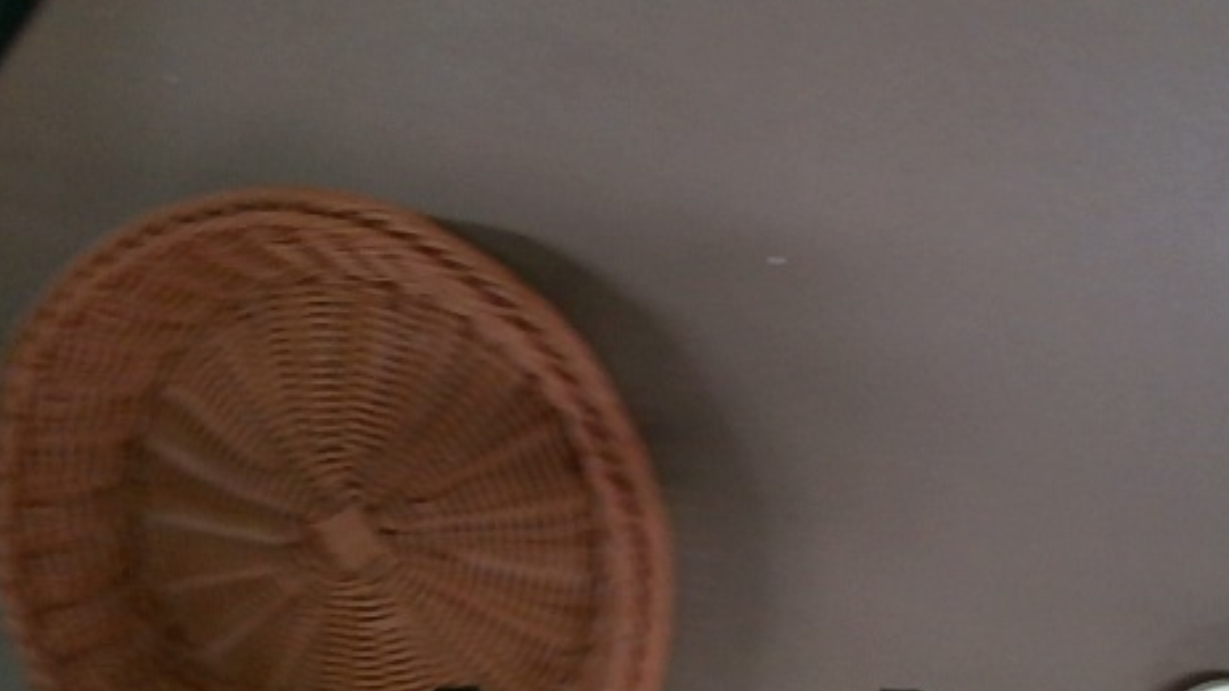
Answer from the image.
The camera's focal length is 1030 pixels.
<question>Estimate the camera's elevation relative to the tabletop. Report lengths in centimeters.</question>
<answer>40.4 cm</answer>
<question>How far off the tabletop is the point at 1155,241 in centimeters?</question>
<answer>0.0 cm</answer>
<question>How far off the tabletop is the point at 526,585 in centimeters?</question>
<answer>1.8 cm</answer>
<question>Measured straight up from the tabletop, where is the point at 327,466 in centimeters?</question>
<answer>1.8 cm</answer>
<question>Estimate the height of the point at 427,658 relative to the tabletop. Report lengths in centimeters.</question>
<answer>1.6 cm</answer>
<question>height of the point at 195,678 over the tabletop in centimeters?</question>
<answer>2.0 cm</answer>
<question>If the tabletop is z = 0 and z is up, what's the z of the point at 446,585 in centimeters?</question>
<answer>1.9 cm</answer>
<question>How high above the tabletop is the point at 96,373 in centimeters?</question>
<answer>3.2 cm</answer>
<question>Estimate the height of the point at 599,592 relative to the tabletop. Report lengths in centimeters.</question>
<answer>1.7 cm</answer>
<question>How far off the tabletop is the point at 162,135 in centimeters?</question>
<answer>0.0 cm</answer>
